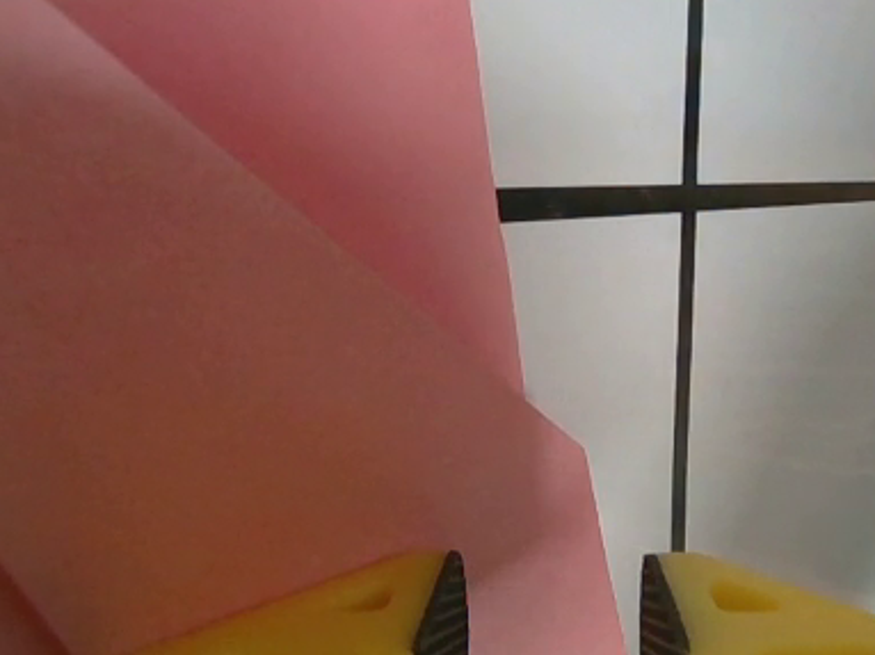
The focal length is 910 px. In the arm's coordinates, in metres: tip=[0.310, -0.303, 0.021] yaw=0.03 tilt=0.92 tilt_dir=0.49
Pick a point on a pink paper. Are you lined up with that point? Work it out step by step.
Pink paper: at (174, 407)
Spot straight below the gripper: (485, 565)
Error right in the image ≈ -0.035 m
Error up in the image ≈ 0.025 m
Image right, in the arm's axes = (cos(yaw), sin(yaw)) = (cos(0.03), sin(0.03)) = (1.000, 0.030)
Image up, in the arm's axes = (-sin(yaw), cos(yaw)) = (-0.030, 1.000)
Move = error right × image right + error up × image up = -0.035 × (1.000, 0.030) + 0.025 × (-0.030, 1.000) = (-0.036, 0.024) m
Goal = tip + move = (0.310, -0.303) + (-0.036, 0.024) = (0.274, -0.279) m
Length of the move = √((-0.036)² + 0.024²) = 0.043 m
Lined up (within 0.02 m)? 0.043 ≥ 0.02, so no
